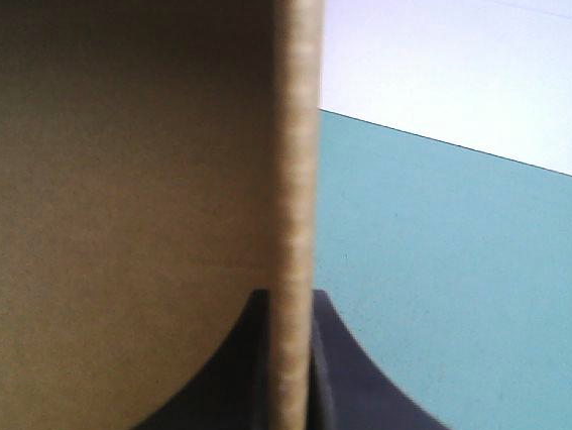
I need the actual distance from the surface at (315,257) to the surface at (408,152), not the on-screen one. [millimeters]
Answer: About 201 millimeters.
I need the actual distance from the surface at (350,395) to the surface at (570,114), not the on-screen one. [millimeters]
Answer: About 659 millimeters.
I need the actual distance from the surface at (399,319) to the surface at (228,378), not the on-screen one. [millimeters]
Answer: About 485 millimeters.
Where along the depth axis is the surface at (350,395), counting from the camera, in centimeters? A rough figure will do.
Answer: About 8 centimeters.
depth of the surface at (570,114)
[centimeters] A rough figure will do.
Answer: About 62 centimeters.
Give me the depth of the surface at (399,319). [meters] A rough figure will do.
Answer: About 0.54 meters.
